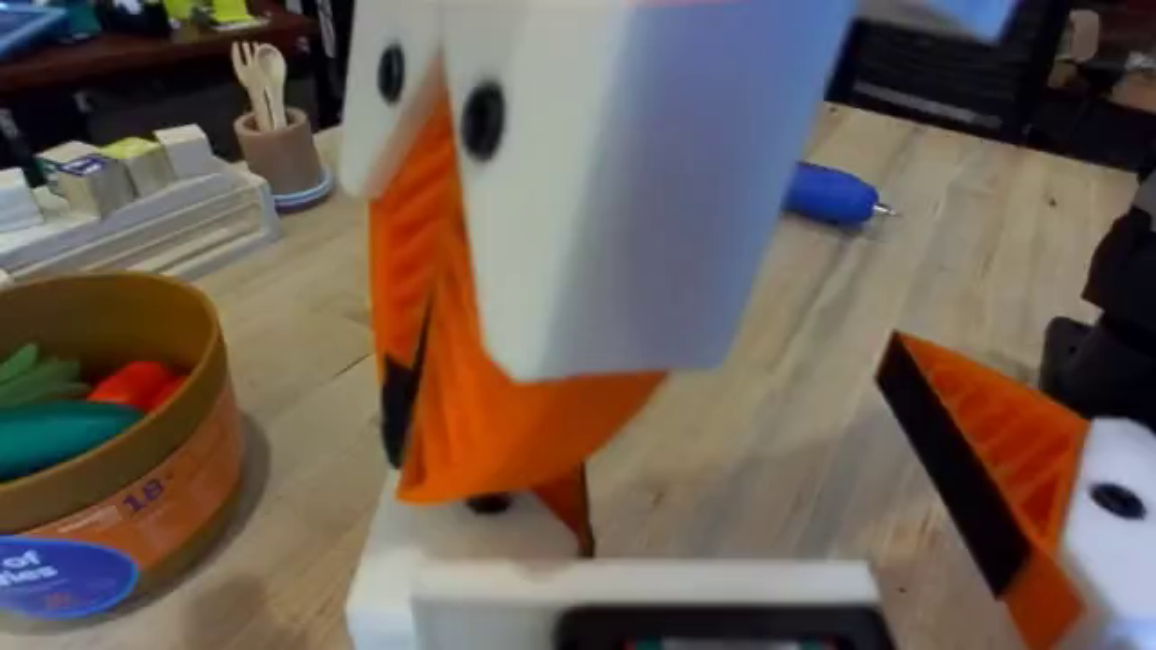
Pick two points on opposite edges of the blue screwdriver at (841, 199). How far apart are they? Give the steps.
Real span ≈ 4.5 cm
Edges: (835, 225), (848, 174)
Span in the image = sqrt((848 - 835)^2 + (225 - 174)^2) = 53 px
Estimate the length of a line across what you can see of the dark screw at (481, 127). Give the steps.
Real span ≈ 1.1 cm
Edges: (477, 159), (488, 82)
Span in the image = sqrt((488 - 477)^2 + (159 - 82)^2) = 78 px
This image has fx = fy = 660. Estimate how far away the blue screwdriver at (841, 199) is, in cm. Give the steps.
Distance = focal length * real span / span in the image = 660 * 4.5 / 53 = 56.0 cm
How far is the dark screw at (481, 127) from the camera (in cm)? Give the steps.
Distance = focal length * real span / span in the image = 660 * 1.1 / 78 = 9.3 cm
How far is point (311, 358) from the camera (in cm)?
42.5
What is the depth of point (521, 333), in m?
0.092
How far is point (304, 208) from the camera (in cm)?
57.5
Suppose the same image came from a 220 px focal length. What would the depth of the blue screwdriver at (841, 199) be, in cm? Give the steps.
Distance = focal length * real span / span in the image = 220 * 4.5 / 53 = 18.7 cm
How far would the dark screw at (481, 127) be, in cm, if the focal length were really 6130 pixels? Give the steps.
Distance = focal length * real span / span in the image = 6130 * 1.1 / 78 = 86.4 cm
